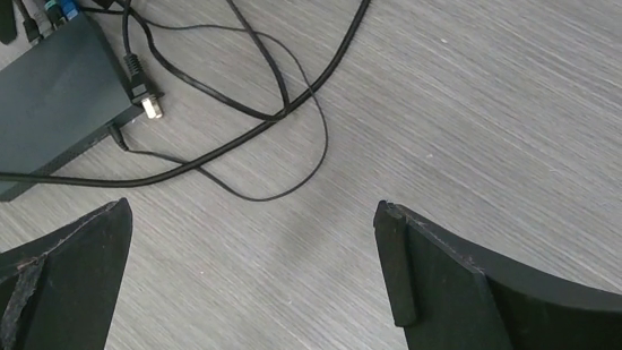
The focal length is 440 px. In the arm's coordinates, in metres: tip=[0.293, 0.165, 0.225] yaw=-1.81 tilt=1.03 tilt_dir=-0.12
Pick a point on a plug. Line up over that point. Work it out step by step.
Plug: pixel (145, 93)
Where the gripper would land: (309, 221)
Offset right in the image ≈ -0.135 m
Offset up in the image ≈ 0.105 m
Image right, in the arm's axes = (cos(yaw), sin(yaw)) = (cos(-1.81), sin(-1.81)) = (-0.237, -0.972)
Image up, in the arm's axes = (-sin(yaw), cos(yaw)) = (0.972, -0.237)
Move = offset right × image right + offset up × image up = -0.135 × (-0.237, -0.972) + 0.105 × (0.972, -0.237) = (0.134, 0.106) m
Target = tip + move = (0.293, 0.165) + (0.134, 0.106) = (0.427, 0.271) m
Distance to move = √(0.134² + 0.106²) = 0.171 m
Already lined up (within 0.02 m)? 0.171 ≥ 0.02, so no
